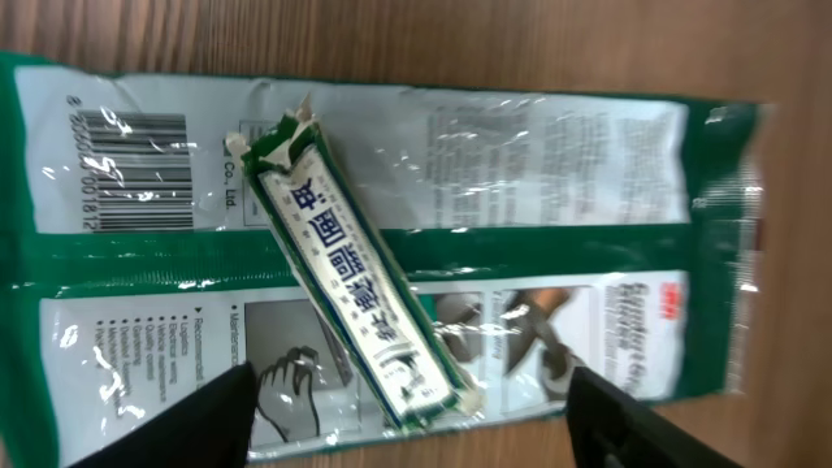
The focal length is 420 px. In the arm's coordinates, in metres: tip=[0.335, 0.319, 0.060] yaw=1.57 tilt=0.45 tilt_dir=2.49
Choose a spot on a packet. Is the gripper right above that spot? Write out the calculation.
Packet: pixel (559, 203)
Spot straight below the gripper: (379, 337)
Error right in the picture ≈ 0.077 m
Error up in the picture ≈ 0.041 m
Picture right, in the arm's axes = (cos(yaw), sin(yaw)) = (cos(1.57), sin(1.57)) = (0.001, 1.000)
Picture up, in the arm's axes = (-sin(yaw), cos(yaw)) = (-1.000, 0.001)
Move = error right * picture right + error up * picture up = 0.077 * (0.001, 1.000) + 0.041 * (-1.000, 0.001) = (-0.041, 0.077) m
Target = tip + move = (0.335, 0.319) + (-0.041, 0.077) = (0.294, 0.396) m
Distance to move = sqrt((-0.041)^2 + 0.077^2) = 0.087 m
Lined up (within 0.02 m)? 0.087 >= 0.02, so no
